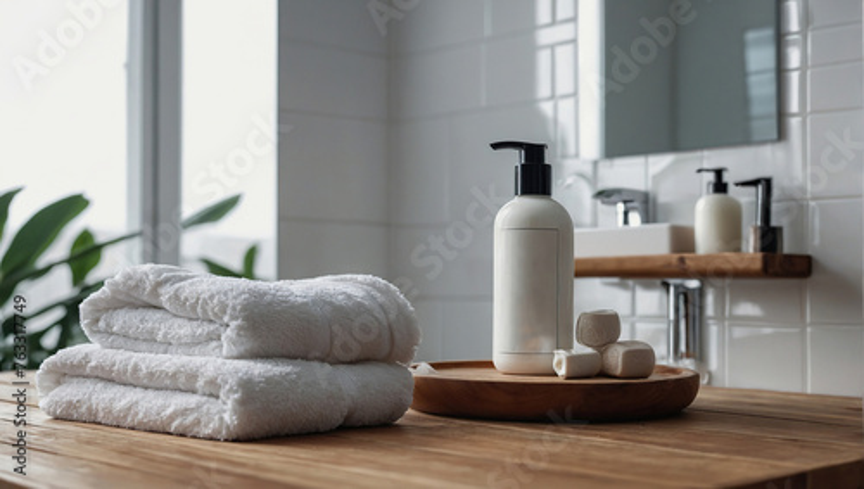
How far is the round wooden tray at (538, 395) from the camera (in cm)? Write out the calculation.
Opposite edges: (414, 388), (697, 396)
Real size ≈ 26.9 cm
Apparent size = √((697 - 414)² + (396 - 388)²) = 283 px
Focal length ≈ 1000 px
Depth = focal length × real size / apparent size = 1000 × 26.9 / 283 = 95.1 cm
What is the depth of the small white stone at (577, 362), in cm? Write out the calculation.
Opposite edges: (552, 364), (601, 361)
Real size ≈ 4.9 cm
Apparent size = √((601 - 552)² + (364 - 361)²) = 49 px
Depth = focal length × real size / apparent size = 1000 × 4.9 / 49 = 100.0 cm
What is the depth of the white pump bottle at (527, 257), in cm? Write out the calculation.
Opposite edges: (532, 142), (533, 374)
Real size ≈ 23.9 cm
Apparent size = √((533 - 532)² + (374 - 142)²) = 232 px
Depth = focal length × real size / apparent size = 1000 × 23.9 / 232 = 103.0 cm
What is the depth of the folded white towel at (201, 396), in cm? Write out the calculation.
Opposite edges: (35, 384), (407, 408)
Real size ≈ 32.5 cm
Apparent size = √((407 - 35)² + (408 - 384)²) = 373 px
Depth = focal length × real size / apparent size = 1000 × 32.5 / 373 = 87.1 cm
